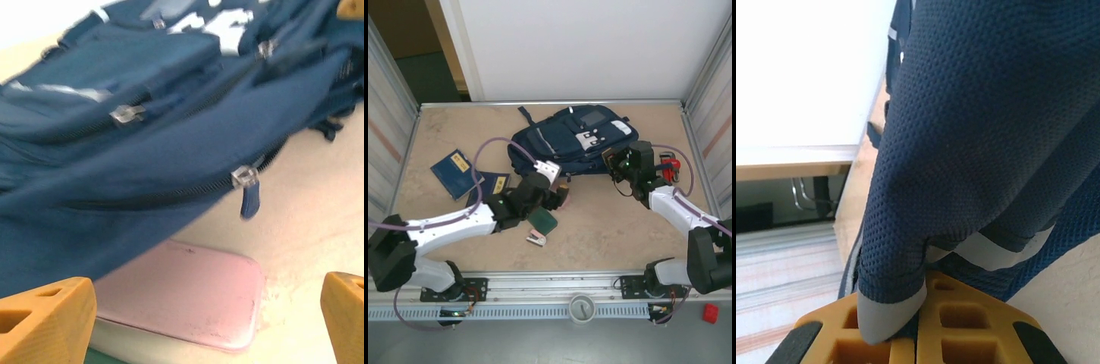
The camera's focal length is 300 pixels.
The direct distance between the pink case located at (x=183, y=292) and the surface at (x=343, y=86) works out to one hundred ninety-five millimetres.
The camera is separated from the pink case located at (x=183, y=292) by two hundred forty-nine millimetres.
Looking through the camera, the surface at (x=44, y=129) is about one hundred seventy-three millimetres away.
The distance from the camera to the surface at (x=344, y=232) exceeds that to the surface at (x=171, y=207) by one hundred six millimetres.
